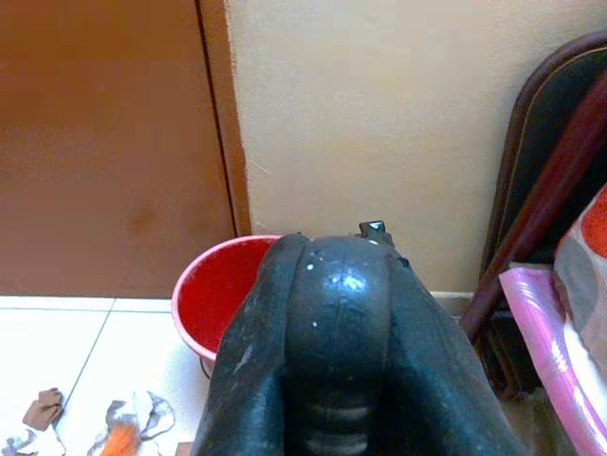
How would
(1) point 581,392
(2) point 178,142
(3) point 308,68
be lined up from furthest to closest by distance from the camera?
(2) point 178,142 → (3) point 308,68 → (1) point 581,392

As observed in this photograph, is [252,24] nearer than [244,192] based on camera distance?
Yes

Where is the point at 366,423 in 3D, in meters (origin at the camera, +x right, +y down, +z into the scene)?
(0.010, 0.031, 0.062)

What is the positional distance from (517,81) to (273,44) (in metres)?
0.361

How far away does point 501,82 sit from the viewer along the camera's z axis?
56.6 cm

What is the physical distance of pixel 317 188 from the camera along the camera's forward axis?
0.720m

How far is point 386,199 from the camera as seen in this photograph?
2.375ft

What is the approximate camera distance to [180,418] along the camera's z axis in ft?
2.565

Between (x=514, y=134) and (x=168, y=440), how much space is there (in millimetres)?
813

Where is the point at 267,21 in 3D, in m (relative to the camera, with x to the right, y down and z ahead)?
(-0.050, -0.287, 0.533)

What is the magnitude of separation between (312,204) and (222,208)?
18.2cm

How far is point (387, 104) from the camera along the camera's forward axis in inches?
23.61

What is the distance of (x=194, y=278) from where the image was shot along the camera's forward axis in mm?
712

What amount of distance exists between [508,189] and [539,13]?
243mm

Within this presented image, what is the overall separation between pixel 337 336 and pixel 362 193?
0.674 meters

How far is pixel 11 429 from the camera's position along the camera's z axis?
76.7cm

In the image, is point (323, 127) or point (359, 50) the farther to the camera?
point (323, 127)

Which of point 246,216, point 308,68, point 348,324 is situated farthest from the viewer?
point 246,216

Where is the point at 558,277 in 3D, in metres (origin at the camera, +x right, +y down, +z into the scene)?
(0.365, 0.070, 0.552)

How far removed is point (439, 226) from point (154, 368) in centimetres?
68.1

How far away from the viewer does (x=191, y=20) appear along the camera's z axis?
21.13 inches

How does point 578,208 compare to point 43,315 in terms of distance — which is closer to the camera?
point 578,208

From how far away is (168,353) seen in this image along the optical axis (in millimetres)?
884
